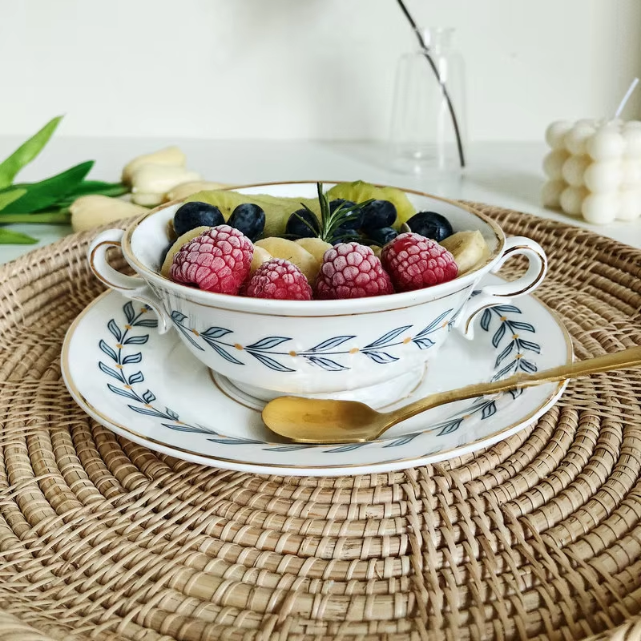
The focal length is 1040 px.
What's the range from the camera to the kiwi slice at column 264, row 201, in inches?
Roughly 15.8 inches from the viewpoint.
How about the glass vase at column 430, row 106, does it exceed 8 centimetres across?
No.
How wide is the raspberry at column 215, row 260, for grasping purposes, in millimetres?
Close to 20 millimetres.
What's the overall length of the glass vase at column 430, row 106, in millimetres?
Estimated 94 millimetres.
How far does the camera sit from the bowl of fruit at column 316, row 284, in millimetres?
Maybe 336 millimetres.
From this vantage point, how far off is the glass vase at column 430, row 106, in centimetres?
67.5 centimetres from the camera.
